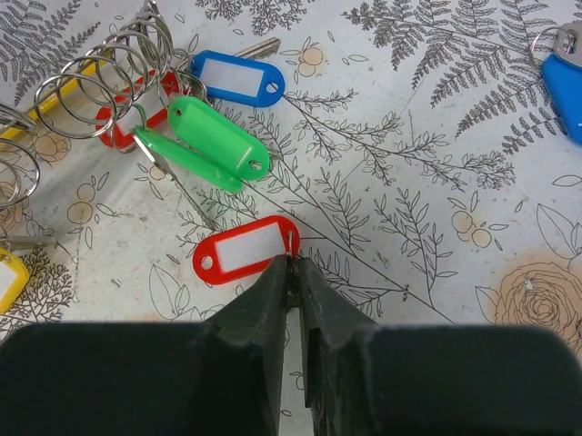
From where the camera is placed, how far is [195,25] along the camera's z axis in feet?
0.59

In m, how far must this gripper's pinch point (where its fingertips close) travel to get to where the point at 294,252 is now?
0.008

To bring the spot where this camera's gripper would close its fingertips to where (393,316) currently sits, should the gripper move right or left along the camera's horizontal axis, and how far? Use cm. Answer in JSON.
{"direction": "right", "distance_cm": 4.2}

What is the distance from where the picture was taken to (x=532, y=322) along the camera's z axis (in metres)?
0.14

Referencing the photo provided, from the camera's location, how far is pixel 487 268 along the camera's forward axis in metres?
0.15

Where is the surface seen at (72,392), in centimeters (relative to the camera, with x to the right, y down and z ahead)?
(-1.9, 1.5, 3.1)

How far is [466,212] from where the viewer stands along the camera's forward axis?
0.504 ft

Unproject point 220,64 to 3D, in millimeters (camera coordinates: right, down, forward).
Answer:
(-36, -78, 175)

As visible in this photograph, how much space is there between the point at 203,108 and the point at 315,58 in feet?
0.21

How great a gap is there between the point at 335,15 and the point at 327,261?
0.400 ft

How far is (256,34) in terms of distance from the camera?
0.18 meters

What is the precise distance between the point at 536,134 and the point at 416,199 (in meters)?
0.06

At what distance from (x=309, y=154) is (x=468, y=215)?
7.5 centimetres

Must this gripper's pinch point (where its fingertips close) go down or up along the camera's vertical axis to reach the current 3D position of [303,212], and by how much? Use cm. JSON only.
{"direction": "up", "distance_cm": 2.3}

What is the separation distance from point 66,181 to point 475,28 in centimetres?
21.0

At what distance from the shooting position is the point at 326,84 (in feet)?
0.56

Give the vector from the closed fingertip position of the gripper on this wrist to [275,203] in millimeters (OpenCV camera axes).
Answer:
(-8, -27, 11)

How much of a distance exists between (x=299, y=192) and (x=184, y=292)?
6.8 centimetres

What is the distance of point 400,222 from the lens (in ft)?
0.51

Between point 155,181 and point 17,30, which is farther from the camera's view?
point 17,30

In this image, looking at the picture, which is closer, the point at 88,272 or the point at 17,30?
the point at 88,272

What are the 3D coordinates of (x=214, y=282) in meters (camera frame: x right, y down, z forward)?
(-0.035, 0.026, 0.155)

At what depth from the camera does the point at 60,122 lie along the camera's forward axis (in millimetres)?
175

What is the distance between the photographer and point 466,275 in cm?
14.9
